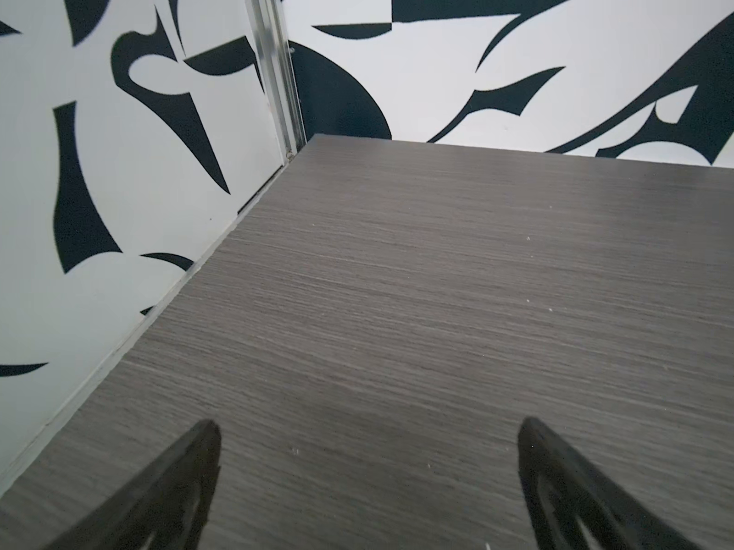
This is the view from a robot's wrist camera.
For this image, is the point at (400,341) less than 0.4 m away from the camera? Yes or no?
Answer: yes
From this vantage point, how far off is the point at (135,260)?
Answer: 0.280 m
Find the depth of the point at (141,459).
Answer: 0.169 m
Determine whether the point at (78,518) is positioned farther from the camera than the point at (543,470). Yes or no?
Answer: yes
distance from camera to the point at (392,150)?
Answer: 0.423 m
